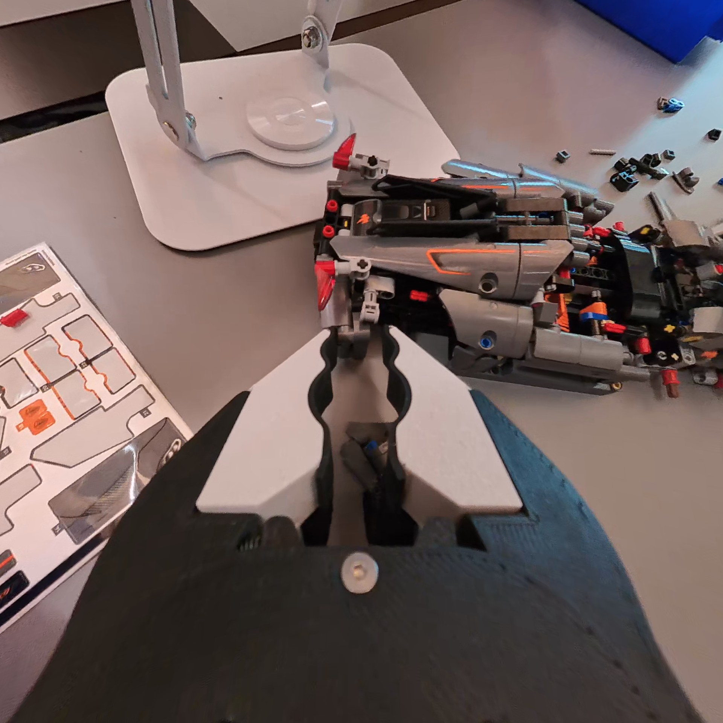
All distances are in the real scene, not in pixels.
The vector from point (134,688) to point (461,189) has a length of 7.1 in.
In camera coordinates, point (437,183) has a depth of 5.9 in.
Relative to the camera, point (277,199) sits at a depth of 7.9 in.
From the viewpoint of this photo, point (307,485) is 2.7 in away.
